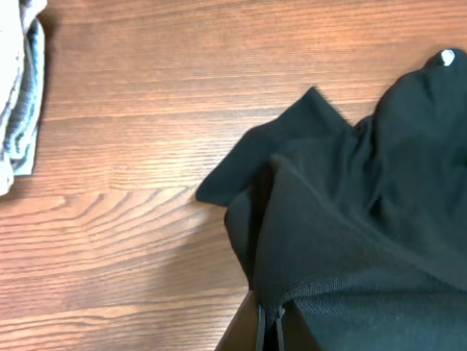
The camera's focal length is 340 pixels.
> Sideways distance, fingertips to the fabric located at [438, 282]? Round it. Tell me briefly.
0.19 m to the right.
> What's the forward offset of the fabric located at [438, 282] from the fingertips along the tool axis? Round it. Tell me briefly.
0.23 m.
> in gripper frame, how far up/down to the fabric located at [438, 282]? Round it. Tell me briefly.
Move 0.20 m down.
